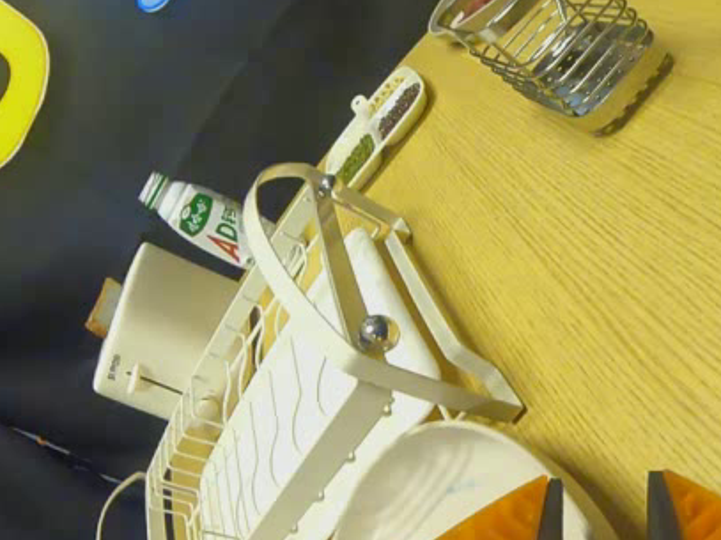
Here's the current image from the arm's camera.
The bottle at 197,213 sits 57.3 cm from the camera.
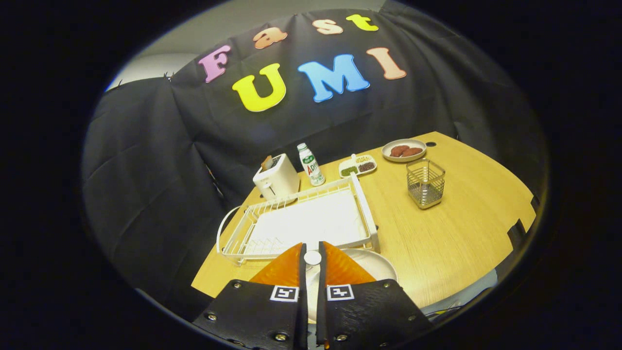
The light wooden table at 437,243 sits 20.5 cm from the camera.
